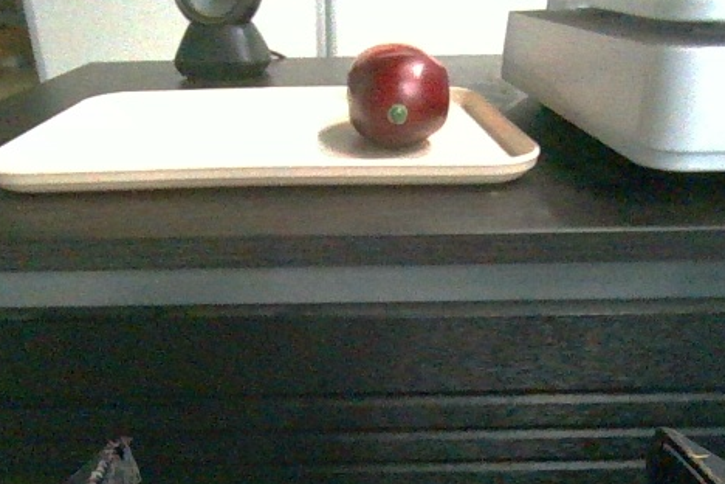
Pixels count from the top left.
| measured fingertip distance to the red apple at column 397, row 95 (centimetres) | 29 |
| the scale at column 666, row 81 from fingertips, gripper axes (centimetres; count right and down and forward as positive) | 14, -2, 22 |
